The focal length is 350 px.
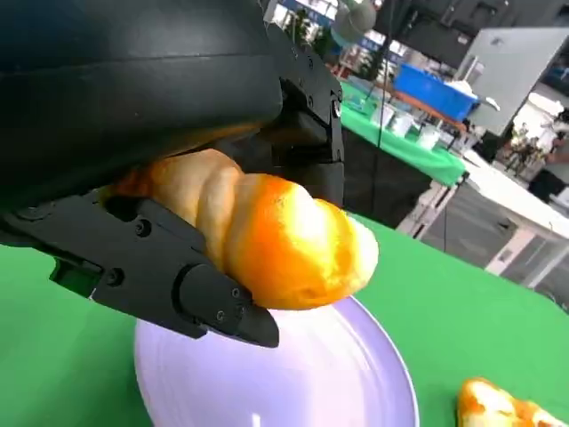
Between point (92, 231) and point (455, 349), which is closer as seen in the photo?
point (92, 231)

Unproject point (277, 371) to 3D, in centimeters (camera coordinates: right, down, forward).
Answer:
(-0.8, 10.8, 23.9)

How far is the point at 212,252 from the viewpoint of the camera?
0.107 metres

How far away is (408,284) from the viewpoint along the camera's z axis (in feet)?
1.439

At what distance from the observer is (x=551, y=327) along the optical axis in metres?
0.505

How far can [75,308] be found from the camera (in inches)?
8.67

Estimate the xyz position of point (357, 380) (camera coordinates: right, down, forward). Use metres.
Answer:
(0.052, 0.125, 0.262)

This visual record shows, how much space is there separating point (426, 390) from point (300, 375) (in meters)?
0.123

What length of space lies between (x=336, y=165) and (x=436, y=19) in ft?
7.723

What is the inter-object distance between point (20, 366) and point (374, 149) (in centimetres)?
89.4

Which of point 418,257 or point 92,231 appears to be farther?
point 418,257

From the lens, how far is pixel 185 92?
0.065m

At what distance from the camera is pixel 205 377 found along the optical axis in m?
0.212

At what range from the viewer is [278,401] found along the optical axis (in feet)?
0.723

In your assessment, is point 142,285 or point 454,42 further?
point 454,42

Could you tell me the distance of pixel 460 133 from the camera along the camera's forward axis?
1.104 meters

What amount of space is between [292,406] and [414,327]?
19.0 centimetres

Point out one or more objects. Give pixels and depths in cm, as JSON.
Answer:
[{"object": "plate", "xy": [293, 374], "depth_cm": 24.2}]
